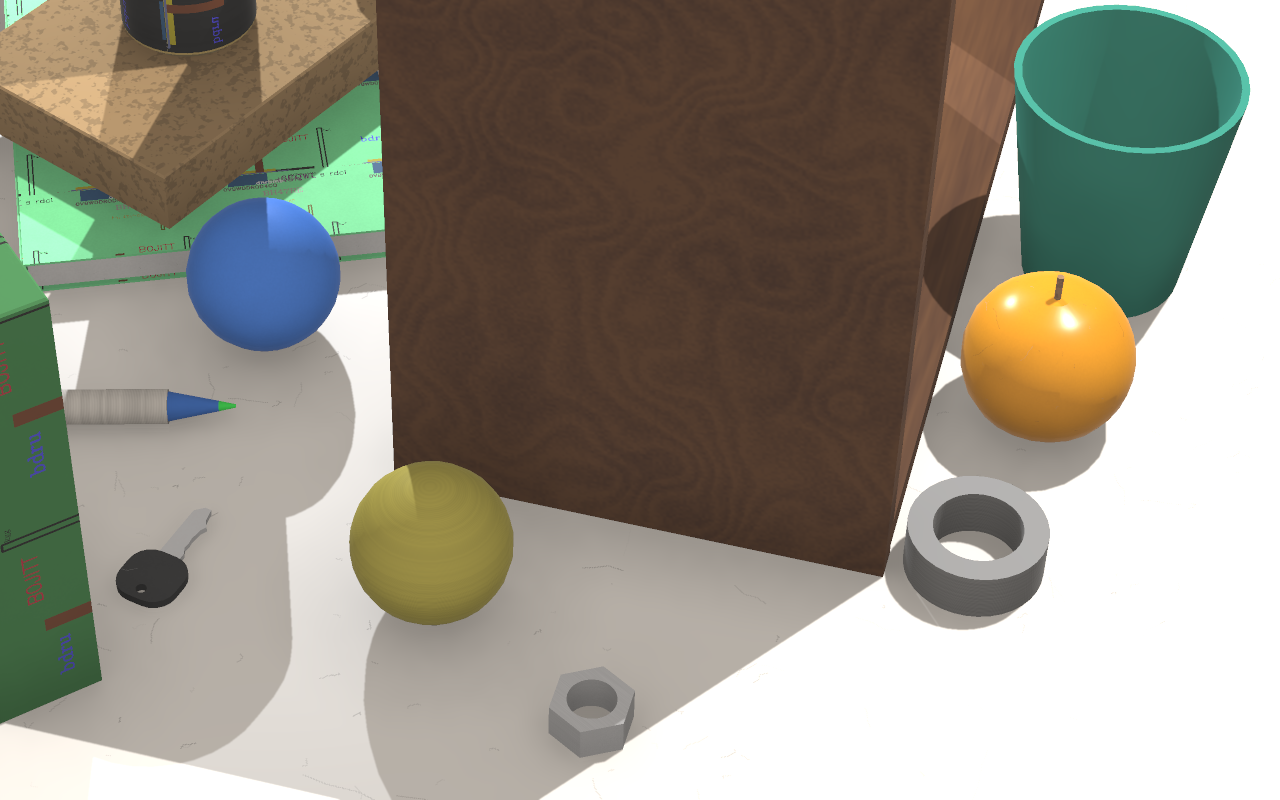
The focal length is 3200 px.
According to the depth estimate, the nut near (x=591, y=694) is 42 in from the camera.
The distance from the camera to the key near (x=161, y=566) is 44 in.
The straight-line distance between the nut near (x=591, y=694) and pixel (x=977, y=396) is 7 in.
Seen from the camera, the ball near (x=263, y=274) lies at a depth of 46 in.
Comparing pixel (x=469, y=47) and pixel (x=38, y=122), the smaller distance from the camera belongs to pixel (x=469, y=47).
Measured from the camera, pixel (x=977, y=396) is 45 in away.
